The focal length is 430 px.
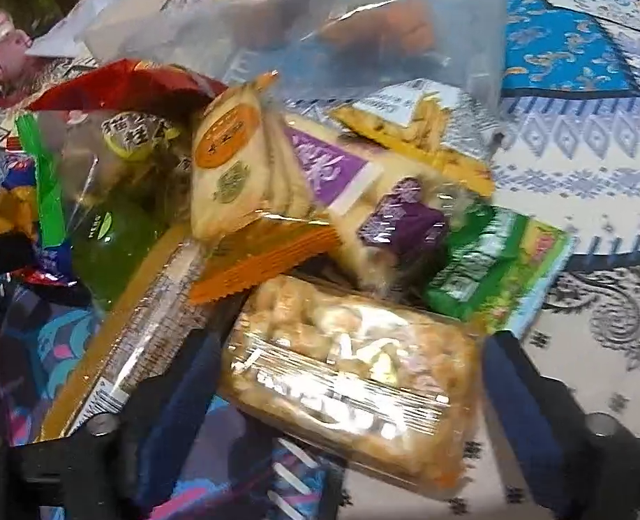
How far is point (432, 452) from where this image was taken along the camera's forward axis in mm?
101

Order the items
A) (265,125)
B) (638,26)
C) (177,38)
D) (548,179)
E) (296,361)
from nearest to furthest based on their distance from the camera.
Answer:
(296,361), (265,125), (548,179), (177,38), (638,26)

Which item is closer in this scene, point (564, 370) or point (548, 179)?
point (564, 370)

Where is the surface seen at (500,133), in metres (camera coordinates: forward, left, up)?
(0.201, -0.092, 0.064)

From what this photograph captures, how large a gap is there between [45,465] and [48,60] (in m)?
1.02

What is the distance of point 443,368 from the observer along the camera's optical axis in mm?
110

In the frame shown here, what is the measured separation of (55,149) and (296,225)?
123mm

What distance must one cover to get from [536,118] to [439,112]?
3.33 inches

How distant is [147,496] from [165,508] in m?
0.08

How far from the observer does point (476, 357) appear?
0.367 ft

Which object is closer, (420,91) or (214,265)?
(214,265)

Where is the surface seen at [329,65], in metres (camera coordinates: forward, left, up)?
(0.212, -0.004, 0.103)

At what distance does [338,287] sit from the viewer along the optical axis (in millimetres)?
131

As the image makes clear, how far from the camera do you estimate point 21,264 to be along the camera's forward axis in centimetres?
17.6

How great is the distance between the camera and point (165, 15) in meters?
0.20

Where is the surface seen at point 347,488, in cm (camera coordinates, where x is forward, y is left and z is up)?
(12.6, -0.8, -7.4)

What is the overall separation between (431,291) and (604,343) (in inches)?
2.70

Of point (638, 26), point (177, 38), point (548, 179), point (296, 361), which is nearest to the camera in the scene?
point (296, 361)

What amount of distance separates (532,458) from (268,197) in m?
0.10

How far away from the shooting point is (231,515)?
0.409 ft

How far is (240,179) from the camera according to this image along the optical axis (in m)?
0.14

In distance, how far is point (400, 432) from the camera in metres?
0.10

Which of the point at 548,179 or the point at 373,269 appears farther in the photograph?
the point at 548,179
